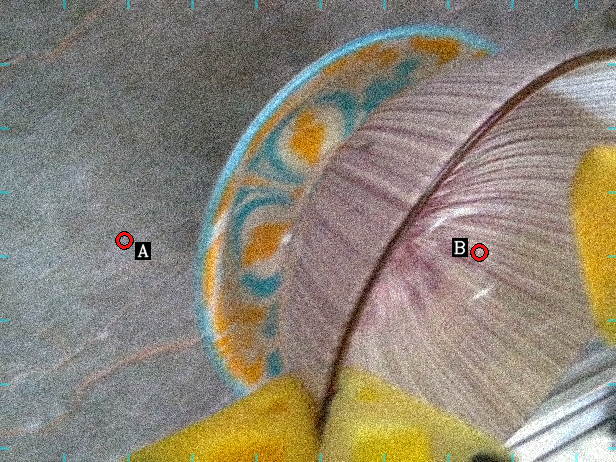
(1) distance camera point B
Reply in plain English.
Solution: I'd estimate 15.4 centimetres.
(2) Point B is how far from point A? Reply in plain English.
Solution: Just about 11.3 centimetres.
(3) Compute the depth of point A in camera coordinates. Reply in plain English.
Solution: It's roughly 16.4 centimetres from the lens.
